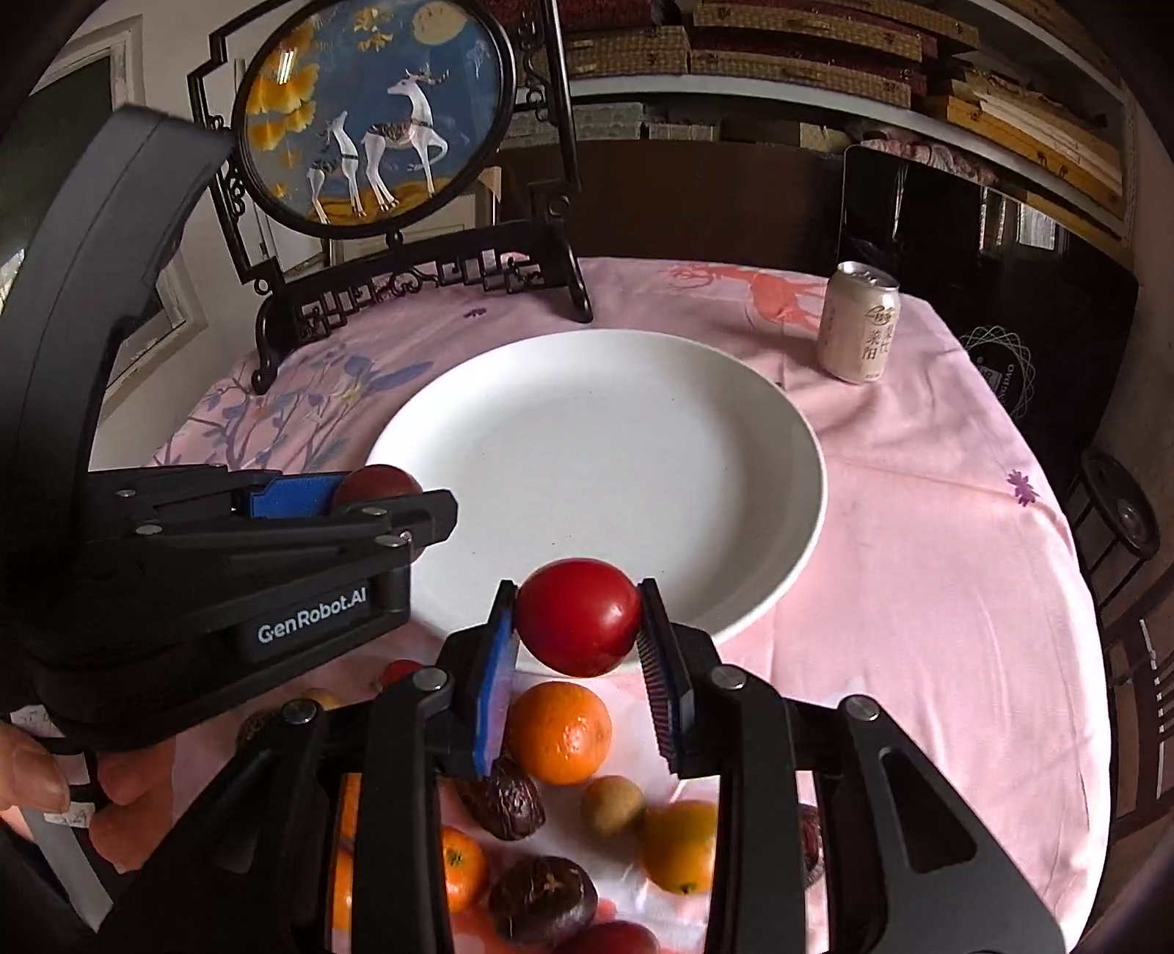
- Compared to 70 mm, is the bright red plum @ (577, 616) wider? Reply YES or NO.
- NO.
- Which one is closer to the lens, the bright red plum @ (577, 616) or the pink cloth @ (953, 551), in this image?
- The bright red plum.
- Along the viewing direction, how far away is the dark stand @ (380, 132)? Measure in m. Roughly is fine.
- 0.32 m.
